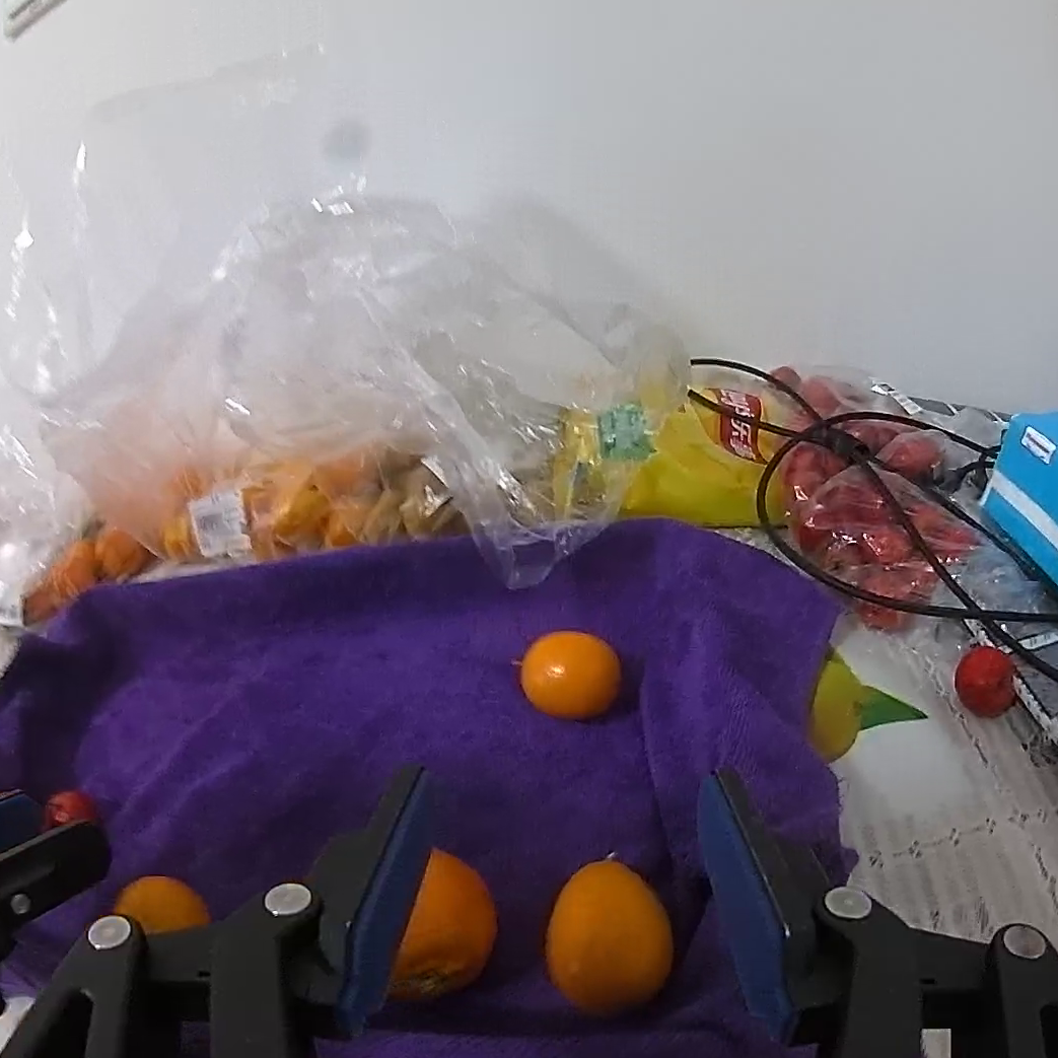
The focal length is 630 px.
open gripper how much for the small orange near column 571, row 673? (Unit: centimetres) 3.7 cm
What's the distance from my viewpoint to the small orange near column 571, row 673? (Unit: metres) 0.214 m
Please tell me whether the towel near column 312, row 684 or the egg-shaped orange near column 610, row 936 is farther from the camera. the towel
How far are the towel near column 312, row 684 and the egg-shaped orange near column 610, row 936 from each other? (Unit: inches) 7.0 in
